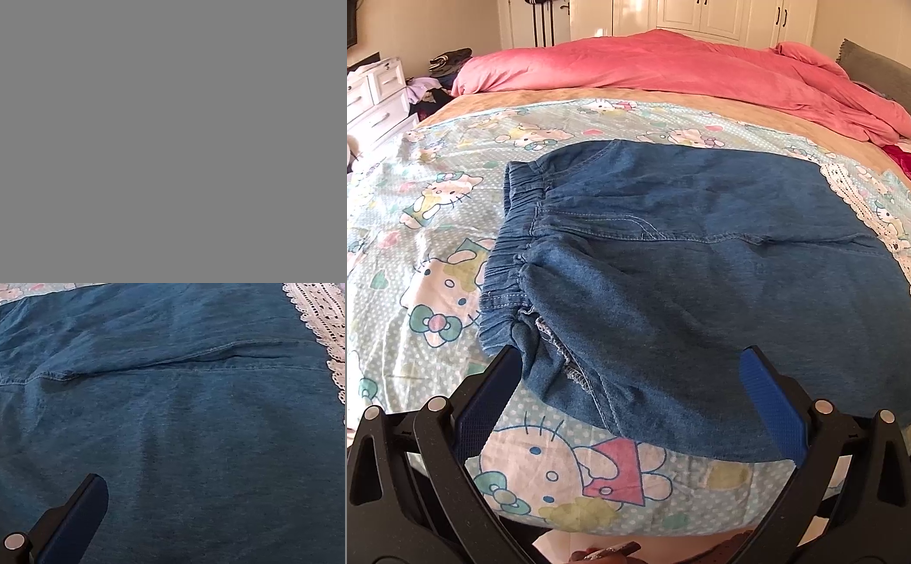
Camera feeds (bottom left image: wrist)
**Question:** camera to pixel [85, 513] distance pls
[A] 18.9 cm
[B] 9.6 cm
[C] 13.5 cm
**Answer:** B

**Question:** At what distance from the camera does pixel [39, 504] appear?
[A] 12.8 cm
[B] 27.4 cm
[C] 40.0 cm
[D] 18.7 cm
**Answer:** D

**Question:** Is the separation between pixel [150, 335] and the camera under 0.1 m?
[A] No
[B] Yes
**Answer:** A

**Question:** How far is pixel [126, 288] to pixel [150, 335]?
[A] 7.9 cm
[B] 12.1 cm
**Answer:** B

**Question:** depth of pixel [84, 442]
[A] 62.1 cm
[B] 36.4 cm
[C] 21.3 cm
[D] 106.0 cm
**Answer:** C

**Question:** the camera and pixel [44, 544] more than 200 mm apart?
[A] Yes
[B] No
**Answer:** B

